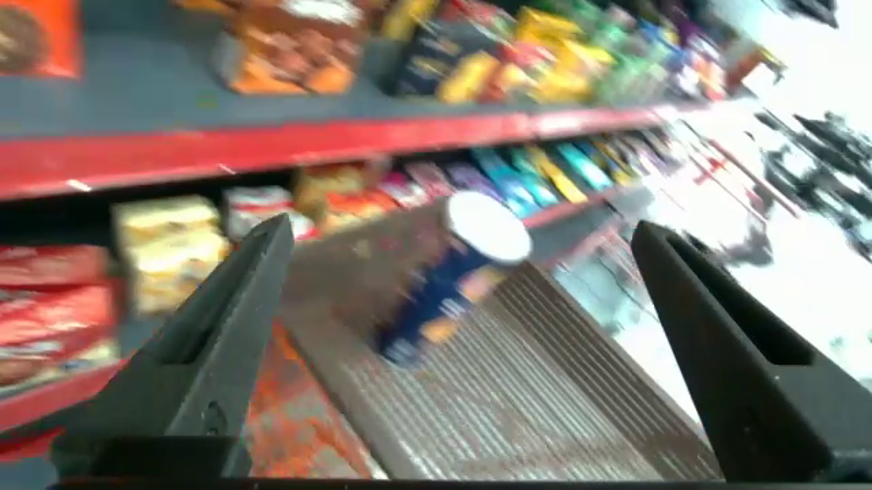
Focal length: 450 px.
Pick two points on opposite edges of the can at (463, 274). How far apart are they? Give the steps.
Actual size ≈ 15.6 cm
Edges: (427, 346), (500, 204)
Apparent size = √((500 - 427)² + (346 - 204)²) = 160 px
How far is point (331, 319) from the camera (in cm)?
47.9
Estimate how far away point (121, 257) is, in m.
0.576
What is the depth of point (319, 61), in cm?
46.4
